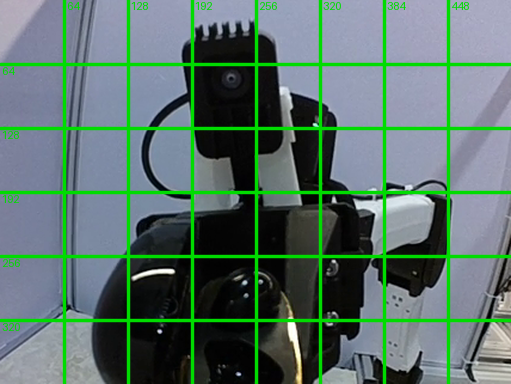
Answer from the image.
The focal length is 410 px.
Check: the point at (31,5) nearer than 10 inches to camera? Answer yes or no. No
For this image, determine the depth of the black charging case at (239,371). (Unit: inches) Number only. 2.7
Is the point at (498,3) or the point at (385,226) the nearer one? point at (385,226)
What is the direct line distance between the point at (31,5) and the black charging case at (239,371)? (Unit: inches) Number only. 33.1
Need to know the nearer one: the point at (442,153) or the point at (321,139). point at (321,139)
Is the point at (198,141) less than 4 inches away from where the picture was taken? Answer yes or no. No
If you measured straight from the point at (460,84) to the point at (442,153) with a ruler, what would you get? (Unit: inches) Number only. 6.1
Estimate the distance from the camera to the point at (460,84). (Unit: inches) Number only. 30.4
